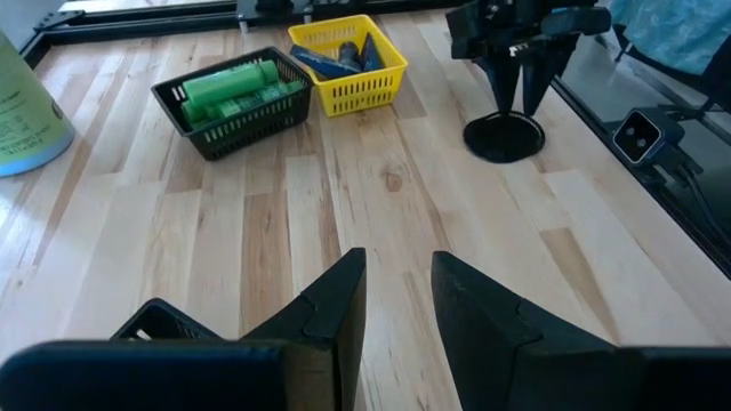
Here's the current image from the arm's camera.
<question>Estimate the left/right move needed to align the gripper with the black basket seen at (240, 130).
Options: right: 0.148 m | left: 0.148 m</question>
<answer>left: 0.148 m</answer>
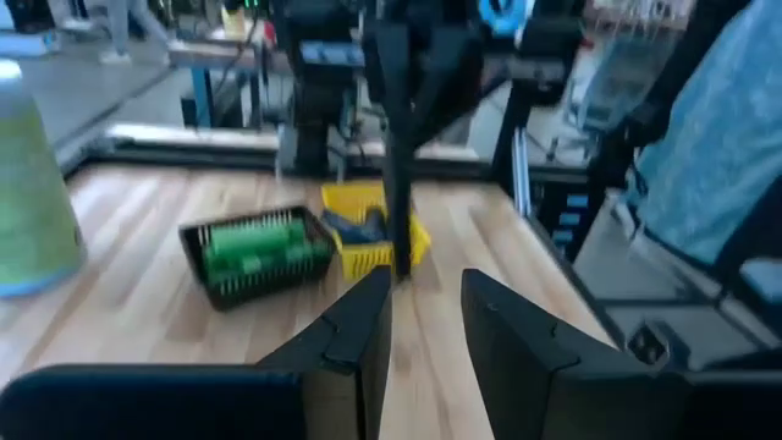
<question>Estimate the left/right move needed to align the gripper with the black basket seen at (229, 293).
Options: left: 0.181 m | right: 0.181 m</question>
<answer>left: 0.181 m</answer>
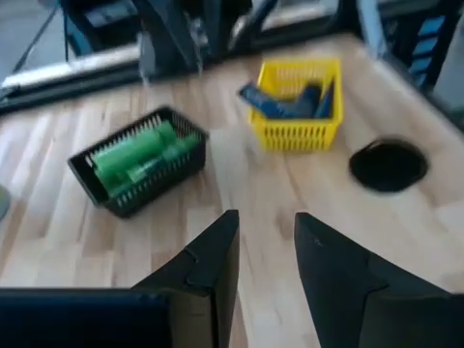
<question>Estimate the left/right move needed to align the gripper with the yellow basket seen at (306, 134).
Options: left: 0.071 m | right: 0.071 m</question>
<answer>right: 0.071 m</answer>
